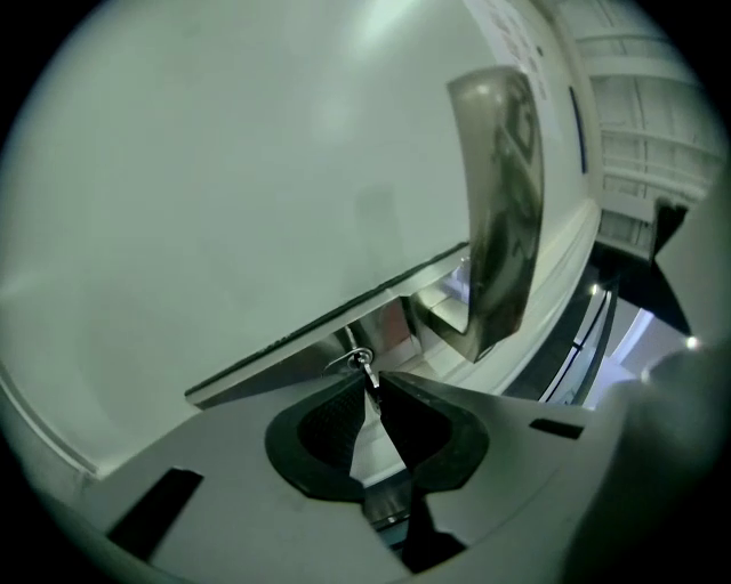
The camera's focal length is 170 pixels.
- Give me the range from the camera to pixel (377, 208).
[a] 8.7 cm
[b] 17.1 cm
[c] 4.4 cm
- [a] 8.7 cm
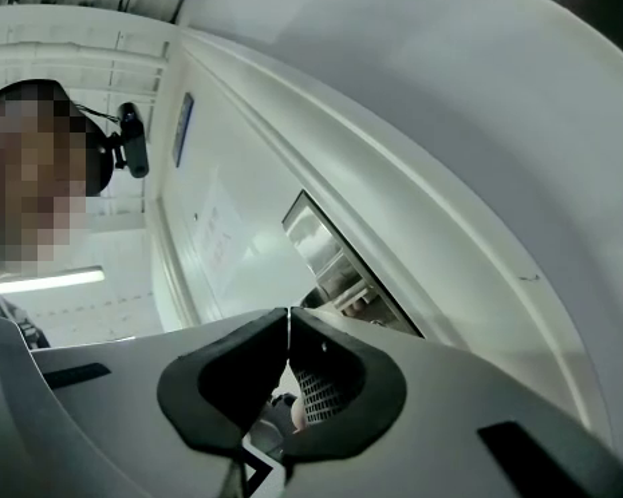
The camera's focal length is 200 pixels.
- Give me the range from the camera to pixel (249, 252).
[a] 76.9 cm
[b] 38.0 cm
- [b] 38.0 cm
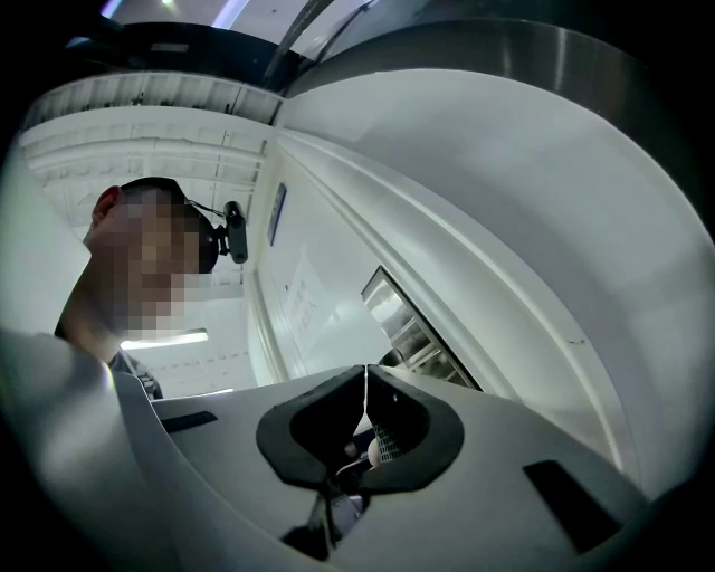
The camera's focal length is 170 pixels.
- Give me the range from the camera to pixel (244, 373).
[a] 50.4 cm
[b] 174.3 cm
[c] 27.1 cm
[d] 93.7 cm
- [b] 174.3 cm
